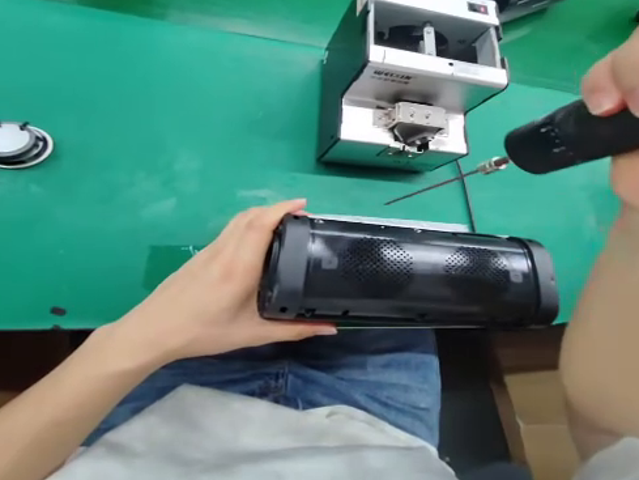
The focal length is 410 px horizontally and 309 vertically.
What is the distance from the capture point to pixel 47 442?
0.307 metres

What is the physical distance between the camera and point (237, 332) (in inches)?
12.30

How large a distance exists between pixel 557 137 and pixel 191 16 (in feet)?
1.442

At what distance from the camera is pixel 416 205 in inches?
16.96

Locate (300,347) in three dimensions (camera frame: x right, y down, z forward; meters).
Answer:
(-0.020, 0.158, 0.526)

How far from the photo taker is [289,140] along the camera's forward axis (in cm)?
40.6

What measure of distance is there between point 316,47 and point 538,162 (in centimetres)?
36.9

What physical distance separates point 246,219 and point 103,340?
0.456 ft

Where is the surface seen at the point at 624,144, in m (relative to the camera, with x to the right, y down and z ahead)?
(0.122, -0.050, 0.151)

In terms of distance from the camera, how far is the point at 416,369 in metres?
0.557

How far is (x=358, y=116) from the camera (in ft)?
1.105

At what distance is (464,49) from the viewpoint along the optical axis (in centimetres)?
34.5

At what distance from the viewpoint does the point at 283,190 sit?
394mm

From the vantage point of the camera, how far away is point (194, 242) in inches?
14.50

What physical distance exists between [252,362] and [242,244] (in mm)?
265

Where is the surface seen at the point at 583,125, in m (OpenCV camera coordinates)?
(0.108, -0.061, 0.153)

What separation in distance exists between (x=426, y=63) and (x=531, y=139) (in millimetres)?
163
